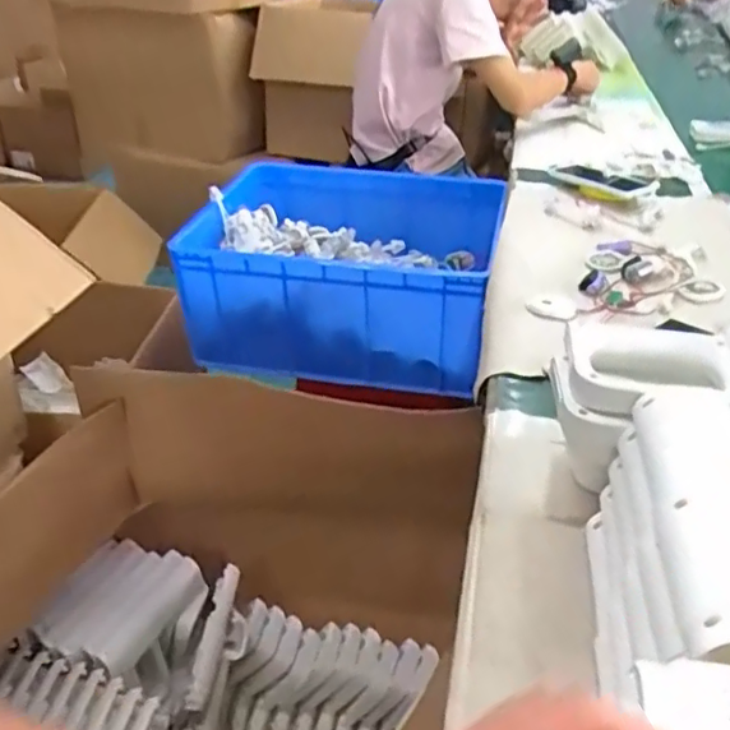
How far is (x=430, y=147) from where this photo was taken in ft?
5.190

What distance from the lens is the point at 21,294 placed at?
92.1 centimetres

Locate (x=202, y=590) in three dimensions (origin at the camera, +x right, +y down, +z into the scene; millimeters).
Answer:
(-275, 380, 1202)

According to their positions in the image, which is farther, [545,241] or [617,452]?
[545,241]

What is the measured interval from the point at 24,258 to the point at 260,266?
0.354 metres

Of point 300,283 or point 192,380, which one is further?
point 300,283

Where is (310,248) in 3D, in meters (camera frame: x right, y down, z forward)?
(-0.095, -0.205, 1.250)

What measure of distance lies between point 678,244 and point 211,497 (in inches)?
31.56

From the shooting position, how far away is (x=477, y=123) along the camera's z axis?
2.038 metres

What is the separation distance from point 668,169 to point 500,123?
1170 millimetres

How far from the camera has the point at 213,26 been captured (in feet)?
6.237

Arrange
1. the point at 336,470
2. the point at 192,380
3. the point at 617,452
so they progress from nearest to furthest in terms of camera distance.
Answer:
the point at 617,452 < the point at 192,380 < the point at 336,470

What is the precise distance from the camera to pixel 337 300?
3.772 ft

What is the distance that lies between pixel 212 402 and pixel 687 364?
0.655 meters

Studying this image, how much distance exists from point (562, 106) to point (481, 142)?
59.4 cm

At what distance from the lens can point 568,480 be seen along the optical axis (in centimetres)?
61.9

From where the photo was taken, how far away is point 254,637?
1167 mm

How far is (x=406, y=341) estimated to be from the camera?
1.152 metres

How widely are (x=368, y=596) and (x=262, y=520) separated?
0.784ft

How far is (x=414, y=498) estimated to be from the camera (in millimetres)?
1123

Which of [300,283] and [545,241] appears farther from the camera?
[300,283]

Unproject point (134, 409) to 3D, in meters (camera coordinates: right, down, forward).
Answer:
(-0.323, 0.062, 1.000)

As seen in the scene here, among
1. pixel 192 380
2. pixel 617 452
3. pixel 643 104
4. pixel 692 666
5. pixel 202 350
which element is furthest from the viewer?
pixel 643 104
